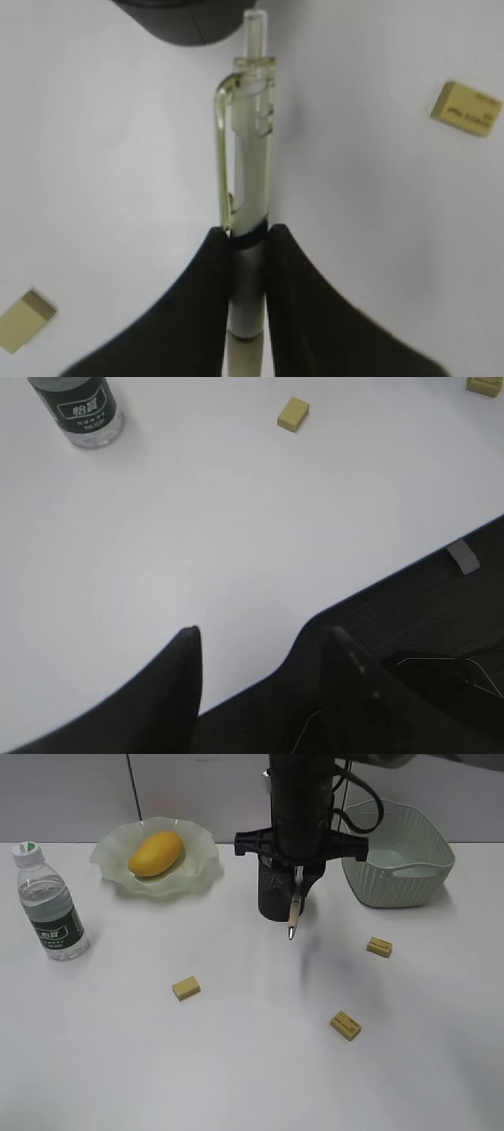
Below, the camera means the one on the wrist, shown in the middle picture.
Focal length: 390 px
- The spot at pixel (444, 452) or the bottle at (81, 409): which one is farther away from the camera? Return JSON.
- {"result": "spot at pixel (444, 452)"}
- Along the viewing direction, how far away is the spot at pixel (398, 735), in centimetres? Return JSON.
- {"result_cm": 6.6}
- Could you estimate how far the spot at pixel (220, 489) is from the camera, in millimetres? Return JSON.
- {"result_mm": 362}
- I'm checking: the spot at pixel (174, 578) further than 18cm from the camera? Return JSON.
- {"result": true}
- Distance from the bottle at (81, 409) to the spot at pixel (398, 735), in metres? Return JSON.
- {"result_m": 0.344}
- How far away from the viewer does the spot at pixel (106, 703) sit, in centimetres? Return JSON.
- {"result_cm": 7.8}
